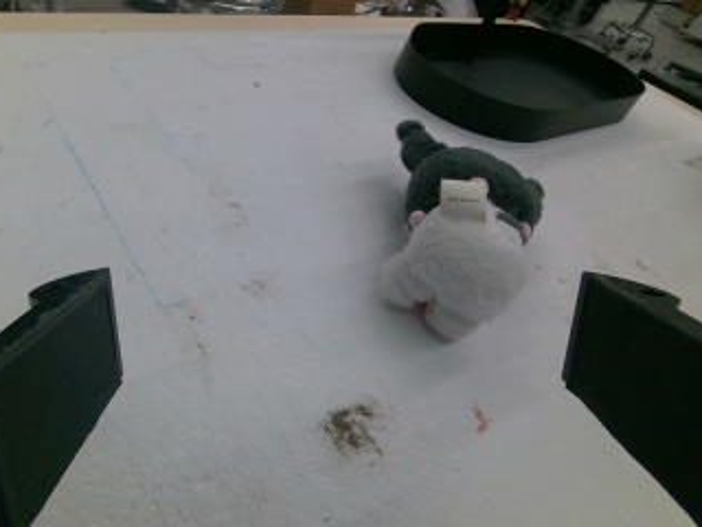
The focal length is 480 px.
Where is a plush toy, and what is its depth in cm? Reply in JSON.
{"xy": [453, 277], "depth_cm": 18.7}
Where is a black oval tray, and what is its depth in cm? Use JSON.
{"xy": [507, 80], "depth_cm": 48.0}
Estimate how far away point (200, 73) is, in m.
0.343
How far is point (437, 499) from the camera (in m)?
0.164
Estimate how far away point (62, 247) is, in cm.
20.4
